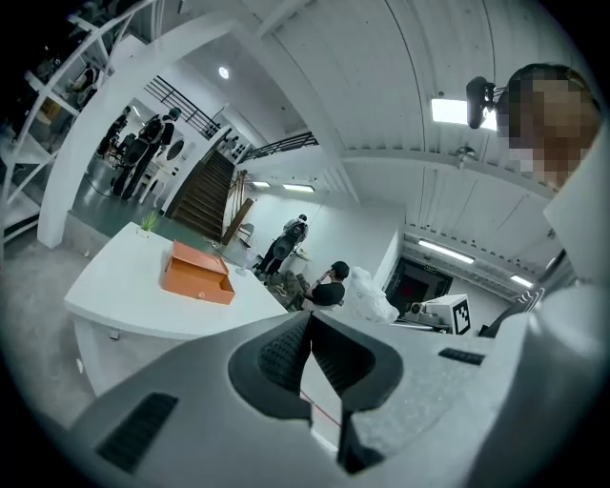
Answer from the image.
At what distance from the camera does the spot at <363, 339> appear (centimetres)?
Approximately 6.3 centimetres.
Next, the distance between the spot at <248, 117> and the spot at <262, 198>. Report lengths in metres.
Approximately 3.907 metres.
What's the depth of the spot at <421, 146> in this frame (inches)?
Approximately 49.2 inches.
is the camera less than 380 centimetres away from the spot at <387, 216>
Yes.
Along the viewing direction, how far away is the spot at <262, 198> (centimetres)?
Approximately 510.6 centimetres.
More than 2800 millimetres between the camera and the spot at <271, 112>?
Yes.
